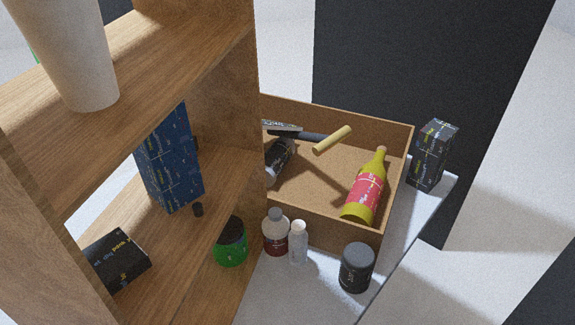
The bottle seen at x=366, y=191 sits 0.873 m from the camera.
Comparing the surface at x=357, y=308 and the surface at x=377, y=190, the more distant object is the surface at x=377, y=190.
Between the surface at x=545, y=240 and the hammer seen at x=316, y=138, the nearer to the camera turns out to be the hammer seen at x=316, y=138.
In camera coordinates, the surface at x=283, y=91 has a depth of 2.743 m.
The distance from the camera to the surface at x=52, y=91 is 0.389 m.
Of the surface at x=88, y=269 and the surface at x=268, y=252, the one with the larger depth is the surface at x=268, y=252.
Measured point to point, the surface at x=283, y=91 and the surface at x=357, y=308 are 2.179 m apart.
